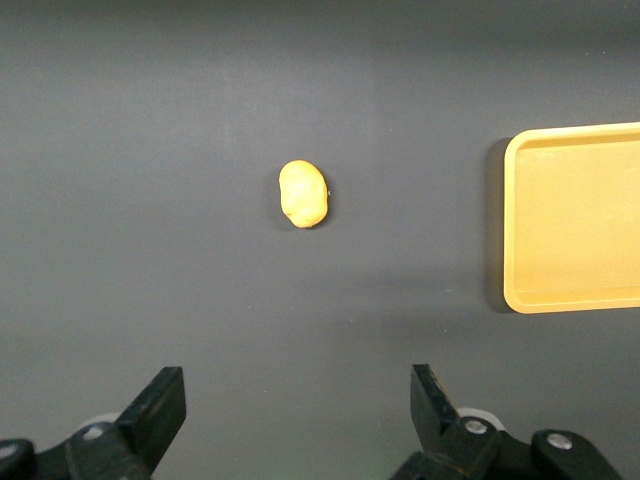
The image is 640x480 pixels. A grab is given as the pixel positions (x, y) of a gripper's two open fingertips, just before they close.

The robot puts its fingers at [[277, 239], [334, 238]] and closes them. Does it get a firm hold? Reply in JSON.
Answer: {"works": false, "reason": "misses"}

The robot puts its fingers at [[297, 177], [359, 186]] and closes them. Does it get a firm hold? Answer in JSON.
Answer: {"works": false, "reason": "finger_hits_object"}

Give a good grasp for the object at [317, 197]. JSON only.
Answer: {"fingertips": [[275, 194], [333, 193]]}

